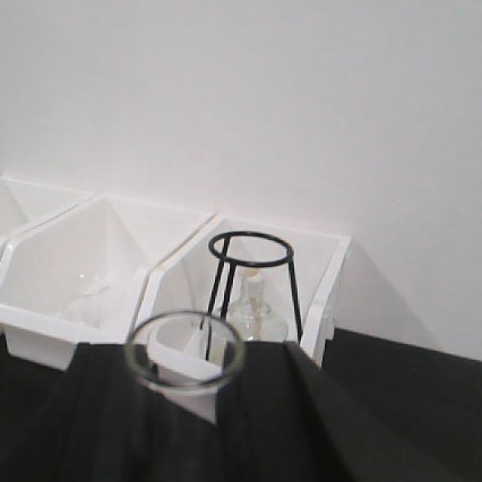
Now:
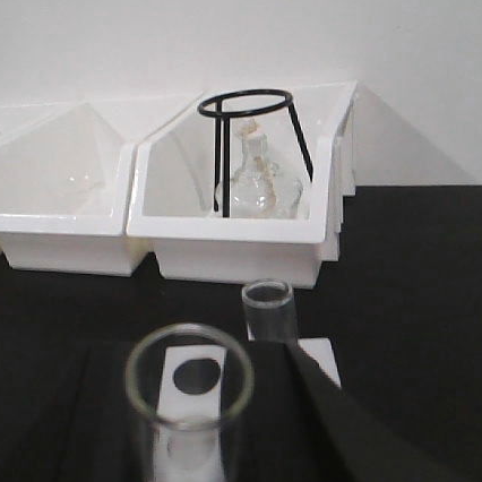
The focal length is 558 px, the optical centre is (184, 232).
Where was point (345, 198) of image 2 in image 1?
[326, 342]
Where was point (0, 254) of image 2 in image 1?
[0, 335]
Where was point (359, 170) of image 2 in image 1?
[339, 316]
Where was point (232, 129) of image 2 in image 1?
[236, 271]
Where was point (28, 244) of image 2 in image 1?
[32, 338]
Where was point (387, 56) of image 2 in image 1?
[380, 223]
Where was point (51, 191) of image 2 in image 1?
[59, 282]
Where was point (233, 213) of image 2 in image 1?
hidden
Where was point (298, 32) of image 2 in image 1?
[306, 185]
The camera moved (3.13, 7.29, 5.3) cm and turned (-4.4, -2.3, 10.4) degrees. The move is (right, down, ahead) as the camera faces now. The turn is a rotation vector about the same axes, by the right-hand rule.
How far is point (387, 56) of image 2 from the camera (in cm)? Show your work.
In image 1: (380, 223)
Lens distortion: small
With the camera's turn undone = (380, 223) rotated by (4.4, 2.3, -10.4) degrees = (398, 142)
Parallax in y = 142 - 56 = 86 px
Pixels from centre = 142 - 232 = -90 px
Depth = (focal length * move down - pixels from centre * move ahead) / parallax = (558 * 7.29 - (-90) * 5.3) / 86 = (4067.82 - (-477)) / 86 = 4544.82 / 86 = 52.8 cm
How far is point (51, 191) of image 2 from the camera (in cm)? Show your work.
In image 1: (59, 282)
Lens distortion: small
With the camera's turn undone = (59, 282) rotated by (4.4, 2.3, -10.4) degrees = (90, 258)
Parallax in y = 258 - 191 = 67 px
Pixels from centre = 258 - 232 = 26 px
Depth = (focal length * move down - pixels from centre * move ahead) / parallax = (558 * 7.29 - 26 * 5.3) / 67 = (4067.82 - 137.8) / 67 = 3930.02 / 67 = 58.7 cm
